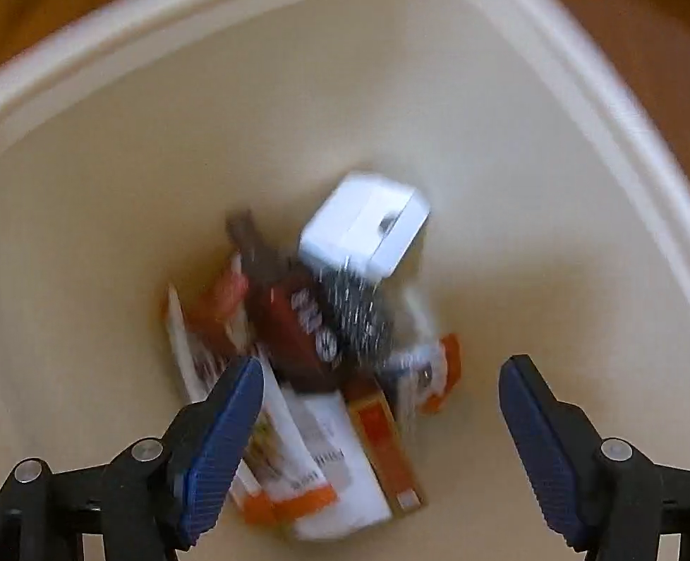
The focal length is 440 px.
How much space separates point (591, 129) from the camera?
0.430ft

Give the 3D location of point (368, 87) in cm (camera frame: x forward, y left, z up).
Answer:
(19.1, -1.0, 9.1)

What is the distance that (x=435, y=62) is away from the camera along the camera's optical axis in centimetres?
16.3

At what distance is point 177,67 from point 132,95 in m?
0.02

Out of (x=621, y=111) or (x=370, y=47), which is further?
(x=370, y=47)

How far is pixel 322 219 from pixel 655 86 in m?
0.57

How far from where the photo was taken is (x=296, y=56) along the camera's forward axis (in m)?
0.16

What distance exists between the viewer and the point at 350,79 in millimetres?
184

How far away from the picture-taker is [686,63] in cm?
50.0

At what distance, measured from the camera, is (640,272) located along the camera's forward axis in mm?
136

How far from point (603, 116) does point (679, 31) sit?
762 millimetres

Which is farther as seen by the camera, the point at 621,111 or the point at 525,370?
the point at 621,111

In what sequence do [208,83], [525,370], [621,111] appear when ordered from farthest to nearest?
[208,83], [621,111], [525,370]

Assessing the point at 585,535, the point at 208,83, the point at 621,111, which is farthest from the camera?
the point at 208,83

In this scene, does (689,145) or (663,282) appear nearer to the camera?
(663,282)

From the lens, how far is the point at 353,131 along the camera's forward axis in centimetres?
22.4

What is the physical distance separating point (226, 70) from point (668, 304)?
18.8cm

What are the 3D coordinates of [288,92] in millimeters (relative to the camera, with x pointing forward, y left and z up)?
(175, 25, 81)

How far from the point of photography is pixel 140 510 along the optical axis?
0.200ft

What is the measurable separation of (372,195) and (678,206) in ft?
0.56

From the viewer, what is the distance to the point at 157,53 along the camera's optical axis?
119 mm

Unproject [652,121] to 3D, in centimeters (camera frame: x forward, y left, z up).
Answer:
(45.2, -41.6, 21.2)

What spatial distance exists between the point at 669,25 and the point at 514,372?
0.83 metres
